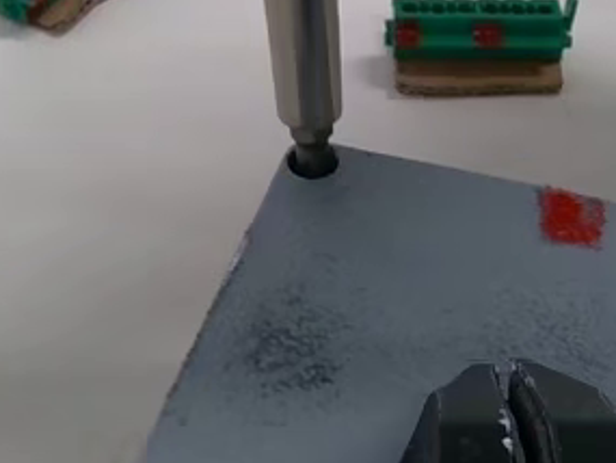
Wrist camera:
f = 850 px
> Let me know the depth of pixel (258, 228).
Maybe 120 mm.
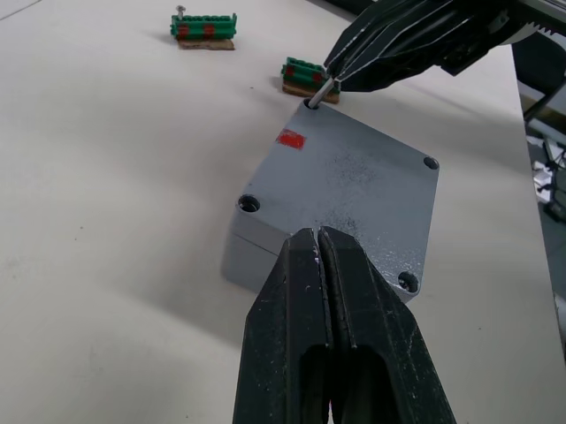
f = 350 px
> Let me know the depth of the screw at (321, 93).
Maybe 156 mm.
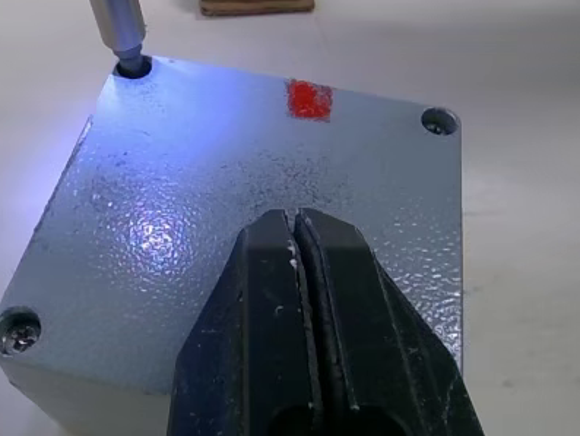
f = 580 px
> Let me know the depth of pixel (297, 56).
Maybe 204 mm.
